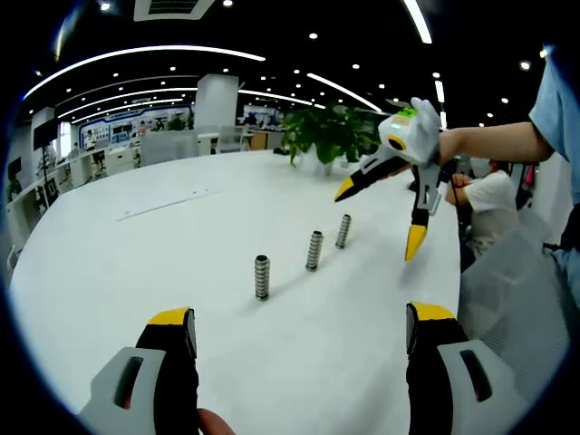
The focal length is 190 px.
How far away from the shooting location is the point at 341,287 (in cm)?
23.6

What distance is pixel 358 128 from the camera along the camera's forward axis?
0.619 m

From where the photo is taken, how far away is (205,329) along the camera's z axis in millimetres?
157

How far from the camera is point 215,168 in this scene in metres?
0.715

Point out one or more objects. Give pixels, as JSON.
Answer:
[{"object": "seated person", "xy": [489, 213]}]

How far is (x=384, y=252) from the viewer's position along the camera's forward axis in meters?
0.317

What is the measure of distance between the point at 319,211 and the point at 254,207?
0.488ft

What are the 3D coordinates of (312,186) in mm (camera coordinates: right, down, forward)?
(45, -108, 607)

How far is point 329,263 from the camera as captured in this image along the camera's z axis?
0.280 metres

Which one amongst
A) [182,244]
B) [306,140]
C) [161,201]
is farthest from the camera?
[306,140]

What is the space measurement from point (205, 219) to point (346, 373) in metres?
0.348

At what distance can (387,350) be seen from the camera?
15.2 cm

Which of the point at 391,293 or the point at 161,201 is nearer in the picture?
the point at 391,293

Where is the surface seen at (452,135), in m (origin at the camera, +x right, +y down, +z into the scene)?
(0.243, -0.133, 0.207)

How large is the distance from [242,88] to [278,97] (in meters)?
1.249

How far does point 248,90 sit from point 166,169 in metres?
5.961

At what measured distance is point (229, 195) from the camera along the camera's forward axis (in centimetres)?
47.2

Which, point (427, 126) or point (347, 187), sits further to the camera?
point (347, 187)
